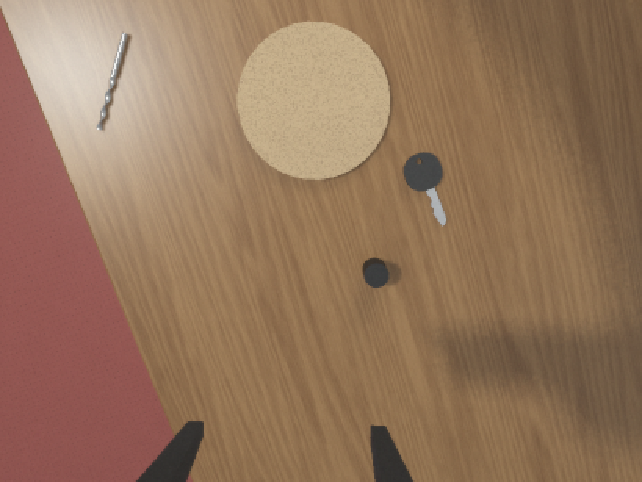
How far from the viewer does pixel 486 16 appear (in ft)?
1.067

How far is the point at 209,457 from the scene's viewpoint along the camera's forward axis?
380 mm

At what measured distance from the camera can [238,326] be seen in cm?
36.2

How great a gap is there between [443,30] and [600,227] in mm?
162

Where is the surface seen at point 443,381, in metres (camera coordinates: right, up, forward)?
(0.085, -0.097, 0.368)

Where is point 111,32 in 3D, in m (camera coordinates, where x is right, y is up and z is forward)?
(-0.126, 0.126, 0.329)

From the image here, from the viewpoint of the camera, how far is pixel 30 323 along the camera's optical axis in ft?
4.051

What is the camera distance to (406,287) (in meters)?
0.356

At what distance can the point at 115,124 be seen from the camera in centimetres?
33.9

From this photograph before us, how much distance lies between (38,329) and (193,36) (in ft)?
3.672

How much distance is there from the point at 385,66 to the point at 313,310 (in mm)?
163

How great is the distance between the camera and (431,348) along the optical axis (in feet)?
1.194

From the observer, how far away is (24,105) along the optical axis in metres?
1.148
